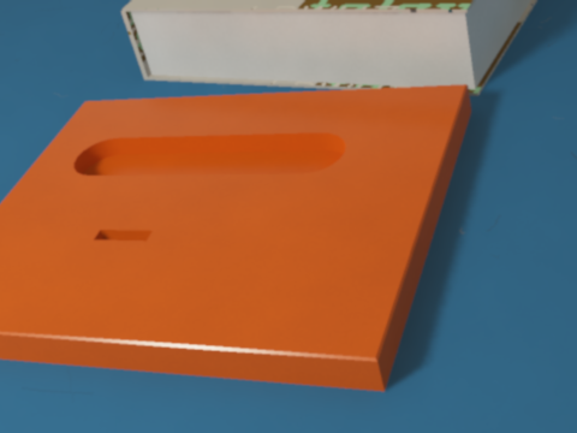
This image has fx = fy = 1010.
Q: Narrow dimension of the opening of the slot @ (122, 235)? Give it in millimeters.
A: 4
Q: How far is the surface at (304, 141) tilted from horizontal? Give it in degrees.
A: 90
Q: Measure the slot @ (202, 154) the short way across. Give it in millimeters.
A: 20
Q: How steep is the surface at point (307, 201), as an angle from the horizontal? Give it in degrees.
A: 0
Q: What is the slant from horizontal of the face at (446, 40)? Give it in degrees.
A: 90
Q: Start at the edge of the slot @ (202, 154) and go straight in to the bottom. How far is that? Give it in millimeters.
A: 6
